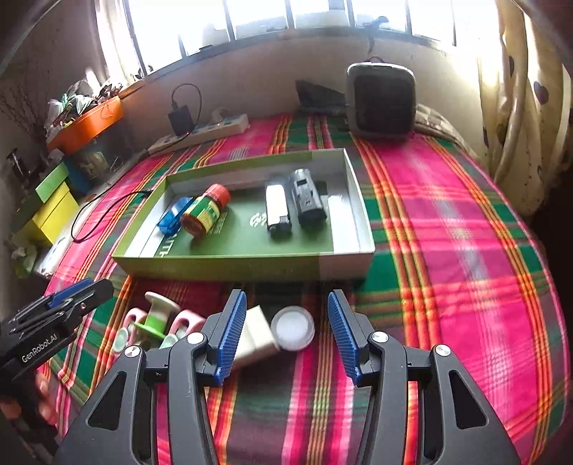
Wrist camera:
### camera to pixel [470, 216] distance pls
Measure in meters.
roughly 0.184 meters

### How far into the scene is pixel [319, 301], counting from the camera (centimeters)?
roughly 15.8 centimeters

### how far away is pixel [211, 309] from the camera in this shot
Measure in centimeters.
roughly 16.6 centimeters

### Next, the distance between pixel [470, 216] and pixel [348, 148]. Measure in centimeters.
roughly 20.4 centimeters

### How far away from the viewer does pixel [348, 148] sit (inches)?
roughly 12.2 inches

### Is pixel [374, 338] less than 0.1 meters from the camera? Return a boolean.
true

